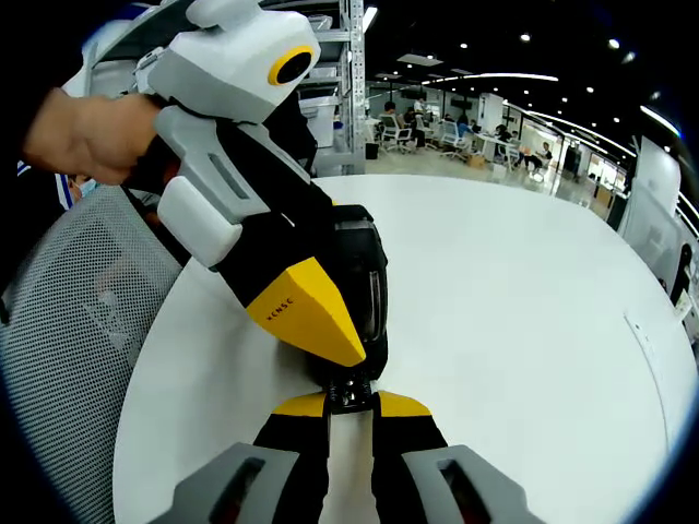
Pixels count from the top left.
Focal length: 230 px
the spot at (501,377) depth value = 13.0 centimeters
Distance (the spot at (368,178), the spot at (501,377)) = 43.4 centimeters
the spot at (194,377) depth estimate = 13.2 centimeters
closer to viewer the spot at (377,131) vs the spot at (368,178) = the spot at (368,178)
the spot at (487,432) z-depth = 10.2 centimeters
the spot at (472,145) z distance from camera = 374.1 centimeters
